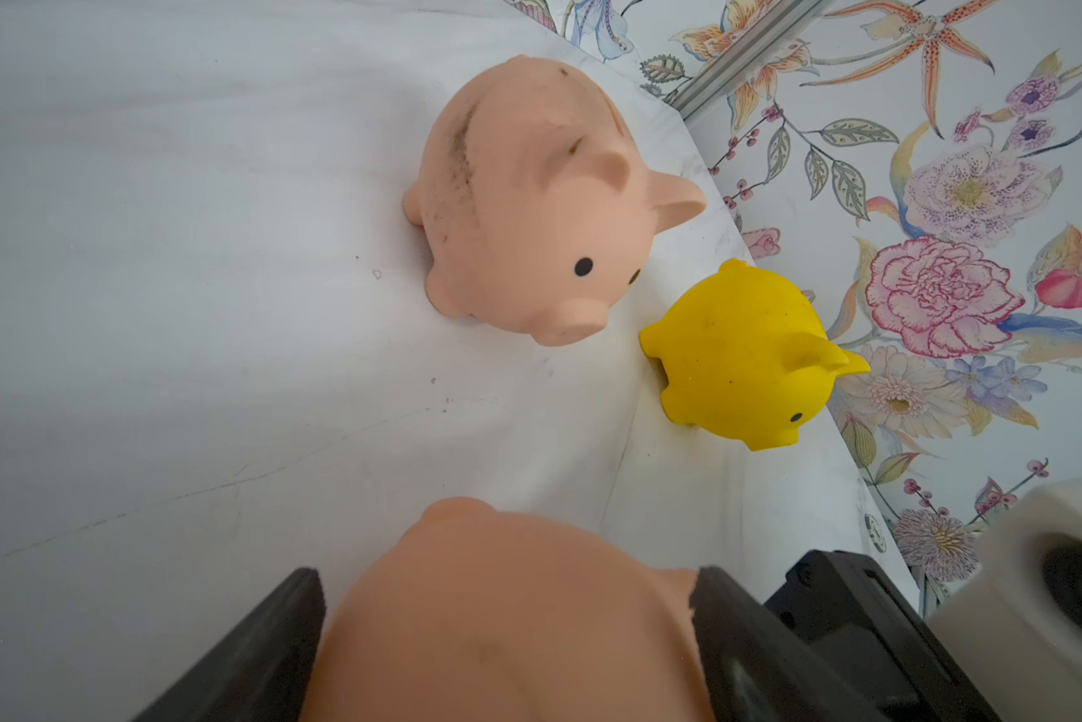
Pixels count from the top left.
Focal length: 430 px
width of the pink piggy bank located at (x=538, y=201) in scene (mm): 103
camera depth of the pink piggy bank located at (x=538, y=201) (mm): 152
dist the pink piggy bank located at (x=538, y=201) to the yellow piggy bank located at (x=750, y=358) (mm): 182
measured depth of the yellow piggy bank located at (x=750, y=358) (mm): 259
